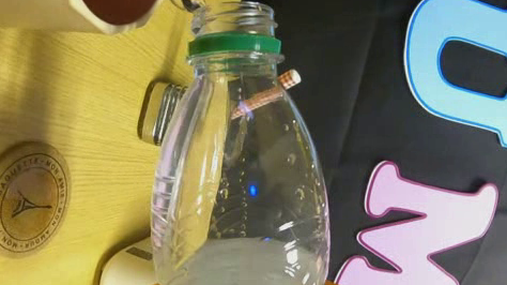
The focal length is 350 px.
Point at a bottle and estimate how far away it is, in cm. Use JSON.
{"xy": [242, 209], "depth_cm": 9.9}
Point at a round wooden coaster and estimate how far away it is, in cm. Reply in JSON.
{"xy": [22, 191], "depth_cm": 22.1}
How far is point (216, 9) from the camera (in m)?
0.105
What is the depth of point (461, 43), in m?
0.585
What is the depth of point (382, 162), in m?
0.605
